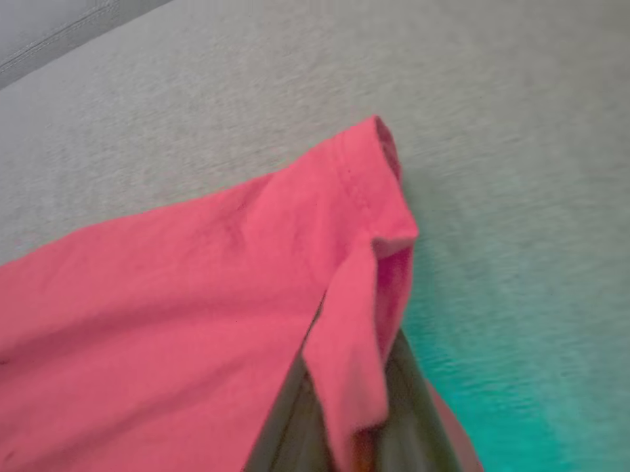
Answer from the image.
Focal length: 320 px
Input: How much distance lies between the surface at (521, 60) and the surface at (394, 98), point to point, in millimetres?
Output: 58 mm
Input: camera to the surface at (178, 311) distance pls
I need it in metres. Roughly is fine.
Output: 0.12 m
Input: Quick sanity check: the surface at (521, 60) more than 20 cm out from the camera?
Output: no
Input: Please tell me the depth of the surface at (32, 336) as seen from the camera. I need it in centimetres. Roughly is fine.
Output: 13 cm
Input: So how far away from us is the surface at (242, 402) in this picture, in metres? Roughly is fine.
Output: 0.10 m
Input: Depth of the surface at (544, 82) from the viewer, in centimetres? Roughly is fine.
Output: 13 cm
